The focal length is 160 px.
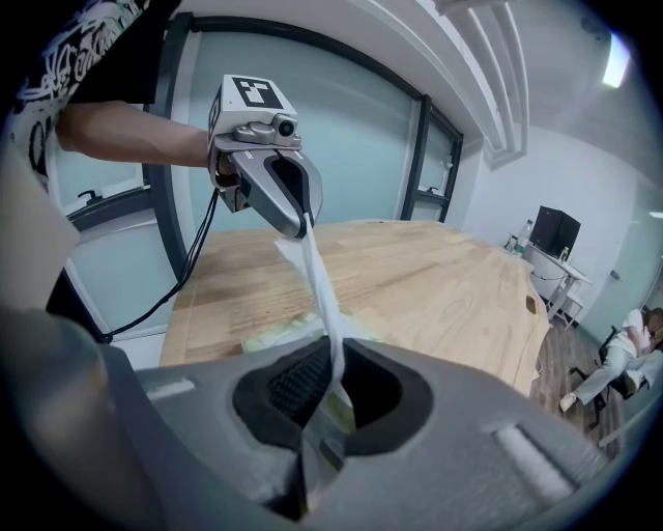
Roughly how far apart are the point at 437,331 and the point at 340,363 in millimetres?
182

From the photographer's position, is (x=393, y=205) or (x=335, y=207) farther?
(x=393, y=205)

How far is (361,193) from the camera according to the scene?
112.9cm

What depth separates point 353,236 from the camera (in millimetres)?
527

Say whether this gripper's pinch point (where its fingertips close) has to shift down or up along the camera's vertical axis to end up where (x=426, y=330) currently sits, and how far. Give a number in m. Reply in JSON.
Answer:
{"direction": "down", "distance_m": 0.048}

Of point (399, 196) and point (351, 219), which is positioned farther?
point (399, 196)

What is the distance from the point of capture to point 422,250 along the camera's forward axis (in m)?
0.479

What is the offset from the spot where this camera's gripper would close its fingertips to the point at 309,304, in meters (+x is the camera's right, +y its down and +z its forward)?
(-0.031, 0.012, 0.126)

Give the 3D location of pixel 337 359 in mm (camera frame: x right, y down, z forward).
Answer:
(2, 69, 100)

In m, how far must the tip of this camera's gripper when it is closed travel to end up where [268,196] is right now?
0.120

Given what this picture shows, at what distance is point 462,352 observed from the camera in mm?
164

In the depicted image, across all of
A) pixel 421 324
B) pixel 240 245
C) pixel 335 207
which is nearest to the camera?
pixel 421 324

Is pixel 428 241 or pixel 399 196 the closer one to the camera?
pixel 428 241

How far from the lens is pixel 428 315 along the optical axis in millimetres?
227

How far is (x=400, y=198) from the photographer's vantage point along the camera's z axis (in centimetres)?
135.3

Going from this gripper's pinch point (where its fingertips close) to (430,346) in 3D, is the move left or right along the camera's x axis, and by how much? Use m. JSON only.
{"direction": "right", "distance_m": 0.135}

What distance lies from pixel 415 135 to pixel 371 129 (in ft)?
1.656

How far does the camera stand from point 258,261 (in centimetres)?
32.6

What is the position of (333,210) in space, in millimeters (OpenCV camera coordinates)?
(-10, -363, 1077)

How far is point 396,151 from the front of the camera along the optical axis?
1.101 meters

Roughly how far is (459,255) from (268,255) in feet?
2.044

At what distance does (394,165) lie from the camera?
45.39 inches

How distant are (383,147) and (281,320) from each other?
1.342 m

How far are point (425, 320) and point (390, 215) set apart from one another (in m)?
1.353

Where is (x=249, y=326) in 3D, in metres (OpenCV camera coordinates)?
(-0.111, 0.084, 0.182)

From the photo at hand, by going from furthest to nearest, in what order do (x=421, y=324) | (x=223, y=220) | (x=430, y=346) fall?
(x=223, y=220)
(x=421, y=324)
(x=430, y=346)

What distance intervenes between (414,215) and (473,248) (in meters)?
1.119
